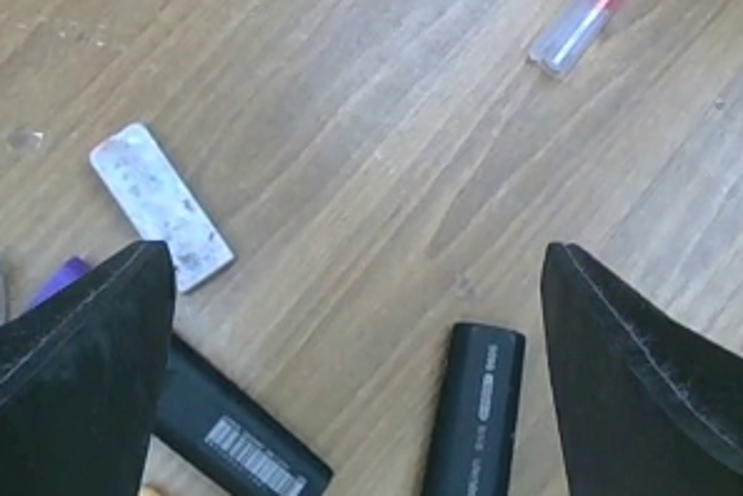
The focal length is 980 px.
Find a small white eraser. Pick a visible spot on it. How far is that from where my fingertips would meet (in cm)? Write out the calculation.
Where the fingertips would meet: pixel (354, 266), depth: about 14.9 cm
Small white eraser: pixel (131, 166), depth: about 30.9 cm
Ahead = object depth - fingertip depth = 30.9 - 14.9 = 16.0 cm
Right of the fingertips: about -7.7 cm
Down from the fingertips: about -1.1 cm
Distance = sqrt(ahead^2 + right^2 + down^2) = sqrt(16.0^2 + (-7.7)^2 + (-1.1)^2) = 17.8 cm
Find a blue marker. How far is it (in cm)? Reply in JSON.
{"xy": [466, 474], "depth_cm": 29.9}
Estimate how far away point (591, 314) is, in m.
0.115
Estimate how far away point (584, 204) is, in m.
0.336
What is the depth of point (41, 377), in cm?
9.5
